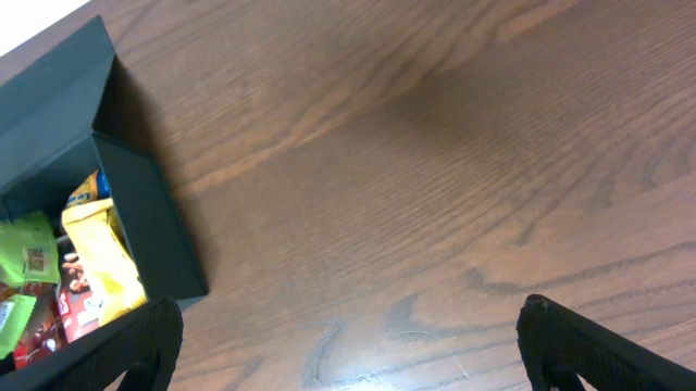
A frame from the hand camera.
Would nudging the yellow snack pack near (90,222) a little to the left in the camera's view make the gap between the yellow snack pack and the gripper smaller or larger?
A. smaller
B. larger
B. larger
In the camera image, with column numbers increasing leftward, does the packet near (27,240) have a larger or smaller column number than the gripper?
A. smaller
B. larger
B. larger
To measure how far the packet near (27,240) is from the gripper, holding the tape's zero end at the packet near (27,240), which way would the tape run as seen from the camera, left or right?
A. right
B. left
A. right
